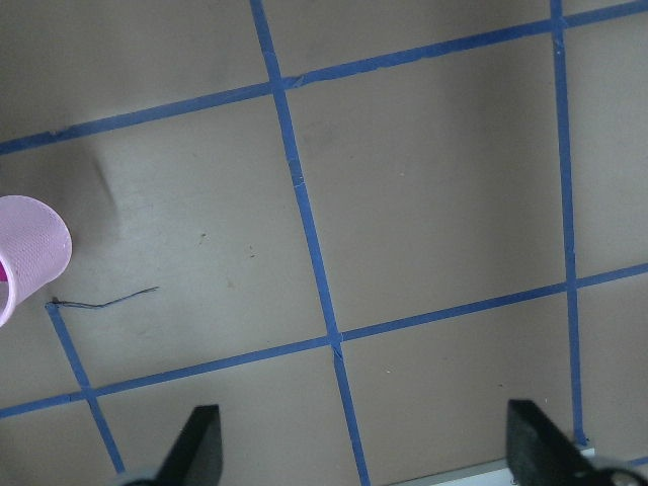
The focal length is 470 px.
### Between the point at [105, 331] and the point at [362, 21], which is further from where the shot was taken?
the point at [105, 331]

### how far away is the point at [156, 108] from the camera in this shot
38.7cm

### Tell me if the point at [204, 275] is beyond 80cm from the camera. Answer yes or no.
no

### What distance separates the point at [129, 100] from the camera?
38.4cm

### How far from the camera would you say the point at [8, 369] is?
44.7cm

